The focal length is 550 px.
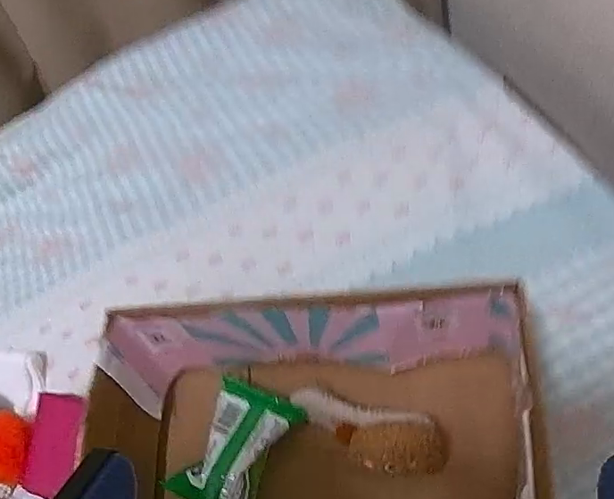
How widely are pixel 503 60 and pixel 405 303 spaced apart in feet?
1.96

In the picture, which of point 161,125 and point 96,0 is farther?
point 96,0

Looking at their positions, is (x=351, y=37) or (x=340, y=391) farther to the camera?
(x=351, y=37)

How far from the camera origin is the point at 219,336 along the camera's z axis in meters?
0.41

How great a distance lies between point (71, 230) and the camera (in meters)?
0.61

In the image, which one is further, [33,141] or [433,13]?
[433,13]

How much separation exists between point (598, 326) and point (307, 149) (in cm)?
34.3

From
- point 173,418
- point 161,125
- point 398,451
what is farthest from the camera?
point 161,125

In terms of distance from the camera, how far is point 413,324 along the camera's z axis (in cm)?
37.3

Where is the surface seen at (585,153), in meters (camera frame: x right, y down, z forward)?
(0.376, -0.138, 0.675)

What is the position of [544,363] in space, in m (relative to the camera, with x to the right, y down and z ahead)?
(0.187, 0.089, 0.397)

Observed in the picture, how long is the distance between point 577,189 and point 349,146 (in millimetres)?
237

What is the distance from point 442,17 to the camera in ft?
2.98

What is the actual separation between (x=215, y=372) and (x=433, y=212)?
0.800ft

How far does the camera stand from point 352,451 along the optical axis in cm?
37.0

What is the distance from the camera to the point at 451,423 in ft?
1.25

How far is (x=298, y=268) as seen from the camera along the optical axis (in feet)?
1.66

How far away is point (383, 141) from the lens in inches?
22.25

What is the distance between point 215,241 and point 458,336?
27.0 cm

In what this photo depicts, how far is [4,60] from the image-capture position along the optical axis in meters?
0.81

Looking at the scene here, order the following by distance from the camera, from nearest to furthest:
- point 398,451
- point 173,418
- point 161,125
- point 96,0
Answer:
point 398,451 < point 173,418 < point 161,125 < point 96,0

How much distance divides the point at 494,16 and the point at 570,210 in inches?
16.79

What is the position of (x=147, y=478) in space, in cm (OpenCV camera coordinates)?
(-13.2, 18.1, 40.2)
